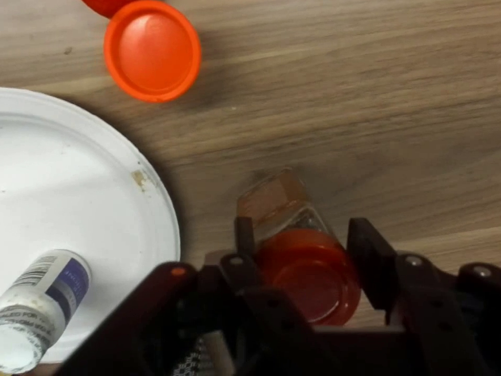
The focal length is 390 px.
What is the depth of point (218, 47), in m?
0.25
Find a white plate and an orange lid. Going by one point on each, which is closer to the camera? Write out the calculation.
White plate: at (23, 182), depth: about 28.0 cm
Orange lid: at (152, 42), depth: about 20.3 cm
Comparison: 20.3 < 28.0
Answer: orange lid
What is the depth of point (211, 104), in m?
0.27
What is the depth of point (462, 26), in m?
0.25
